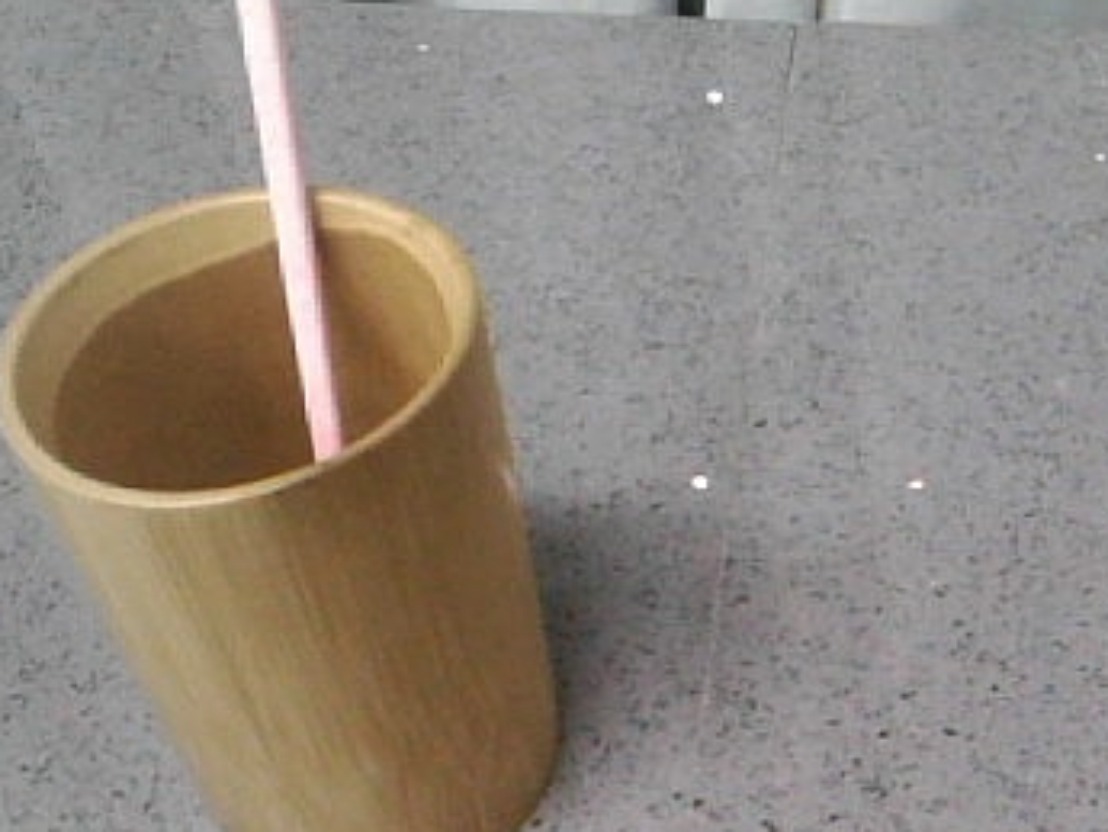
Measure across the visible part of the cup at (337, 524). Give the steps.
Real size ≈ 7.5 cm
Opposite edges: (123, 643), (505, 432)
Size in the image = √((505 - 123)² + (643 - 432)²) = 436 px
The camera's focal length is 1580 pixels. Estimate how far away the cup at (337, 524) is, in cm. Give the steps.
Distance = focal length · real size / size in the image = 1580 · 7.5 / 436 = 27.2 cm
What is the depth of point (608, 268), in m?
0.484
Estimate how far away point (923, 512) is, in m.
0.415
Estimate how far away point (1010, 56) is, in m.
0.561
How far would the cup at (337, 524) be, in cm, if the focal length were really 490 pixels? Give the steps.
Distance = focal length · real size / size in the image = 490 · 7.5 / 436 = 8.4 cm
